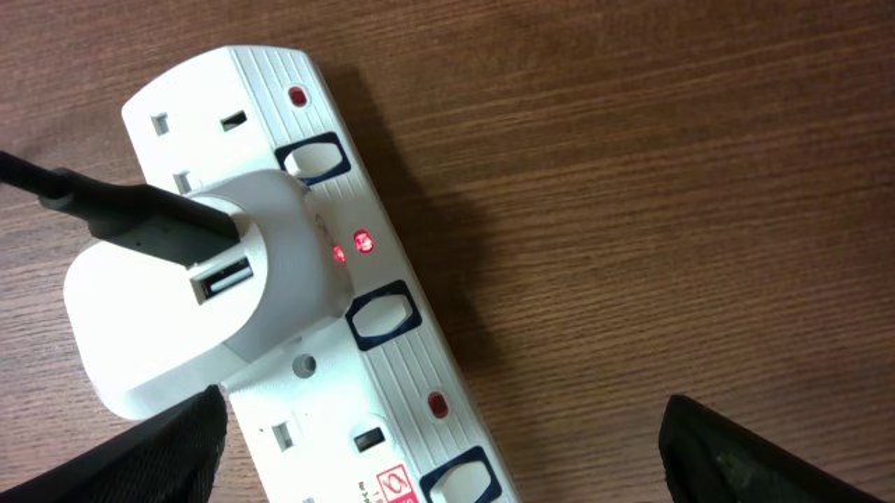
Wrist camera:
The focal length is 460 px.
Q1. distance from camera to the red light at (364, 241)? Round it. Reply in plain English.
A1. The depth is 14 centimeters.

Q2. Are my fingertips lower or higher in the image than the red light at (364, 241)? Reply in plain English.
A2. The fingertips are lower in the image.

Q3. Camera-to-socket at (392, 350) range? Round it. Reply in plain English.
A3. 13 centimeters or so.

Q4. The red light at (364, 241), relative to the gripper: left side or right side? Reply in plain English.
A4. Left.

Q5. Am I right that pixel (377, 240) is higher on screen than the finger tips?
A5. Yes.

